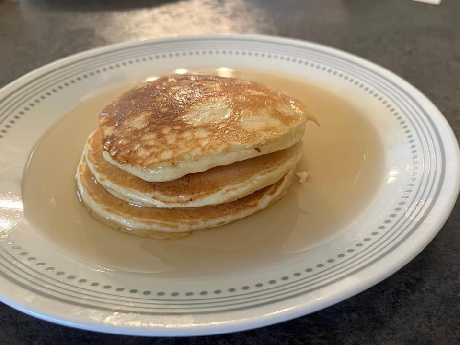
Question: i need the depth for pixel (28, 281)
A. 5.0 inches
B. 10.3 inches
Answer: B. 10.3 inches

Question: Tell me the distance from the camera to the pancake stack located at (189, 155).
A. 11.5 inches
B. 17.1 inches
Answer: A. 11.5 inches

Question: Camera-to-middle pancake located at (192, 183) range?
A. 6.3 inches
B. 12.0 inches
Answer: B. 12.0 inches

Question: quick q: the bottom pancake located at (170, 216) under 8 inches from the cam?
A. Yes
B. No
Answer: B. No

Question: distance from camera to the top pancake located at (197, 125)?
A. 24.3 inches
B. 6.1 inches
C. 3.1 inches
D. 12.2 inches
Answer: D. 12.2 inches

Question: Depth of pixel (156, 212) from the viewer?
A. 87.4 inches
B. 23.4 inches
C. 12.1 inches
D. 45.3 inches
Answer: C. 12.1 inches

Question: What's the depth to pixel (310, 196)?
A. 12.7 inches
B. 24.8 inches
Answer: A. 12.7 inches

